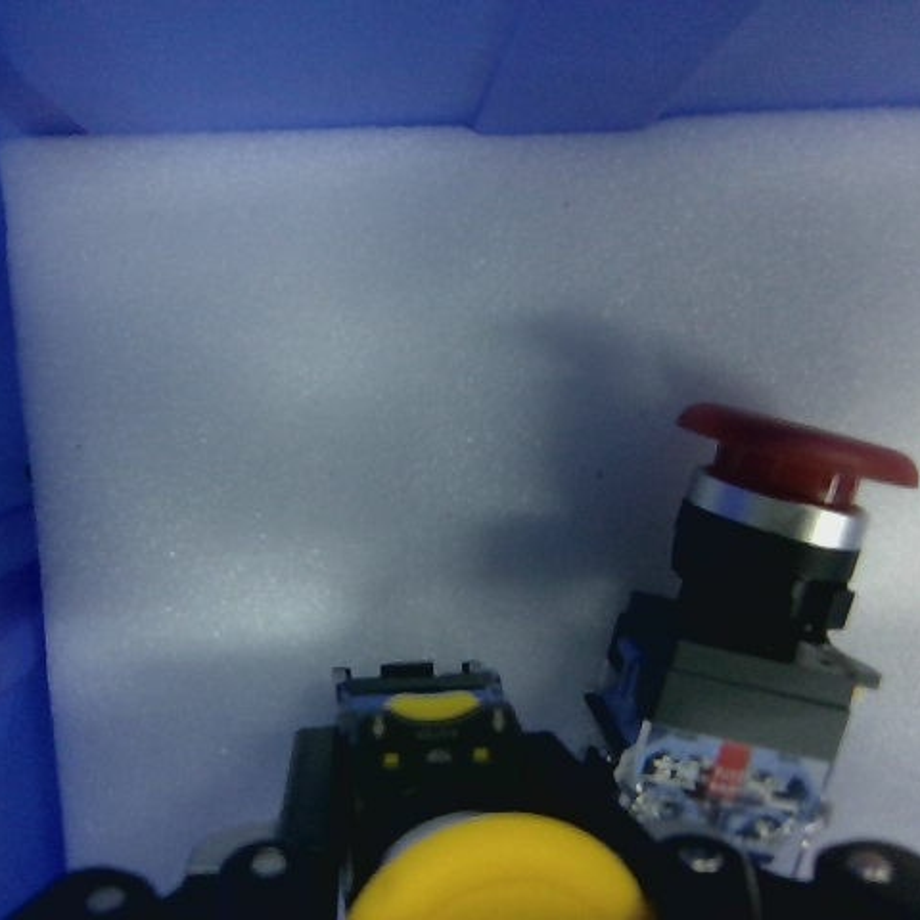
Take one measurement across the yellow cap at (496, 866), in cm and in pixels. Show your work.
Physical size ~ 2.9 cm
Edges: (384, 866), (625, 866)
Size in the image = 625 - 384 = 241 px
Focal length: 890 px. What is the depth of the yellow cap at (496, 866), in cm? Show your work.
Depth = focal length * physical size / size in the image = 890 * 2.9 / 241 = 10.7 cm
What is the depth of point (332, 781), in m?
0.137
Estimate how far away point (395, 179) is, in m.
0.169
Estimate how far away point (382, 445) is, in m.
0.174
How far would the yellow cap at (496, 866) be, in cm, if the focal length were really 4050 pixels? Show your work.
Depth = focal length * physical size / size in the image = 4050 * 2.9 / 241 = 48.7 cm
